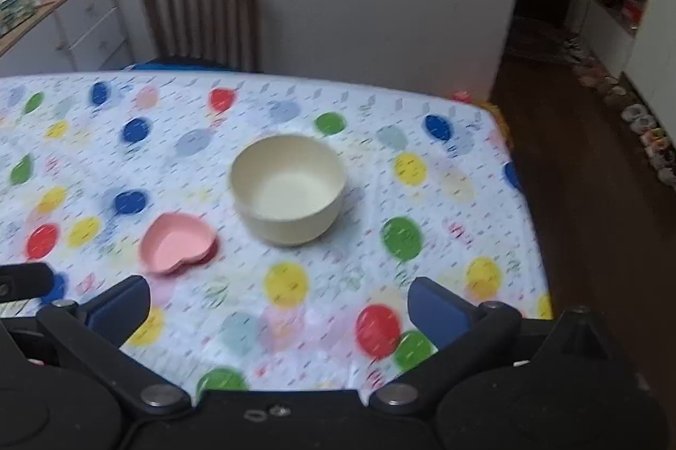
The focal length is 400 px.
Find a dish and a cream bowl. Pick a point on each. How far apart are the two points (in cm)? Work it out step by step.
Dish: pixel (177, 243), depth ≈ 38.4 cm
Cream bowl: pixel (287, 197), depth ≈ 41.9 cm
Difference across the image ≈ 11.8 cm
Depth difference = 41.9 - 38.4 = 3.5 cm
Distance = √(difference across the image² + depth difference²) = √(11.8² + 3.5²) = 12.3 cm
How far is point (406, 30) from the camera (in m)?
1.094
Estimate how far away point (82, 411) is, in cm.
4.8
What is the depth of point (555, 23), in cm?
221.3
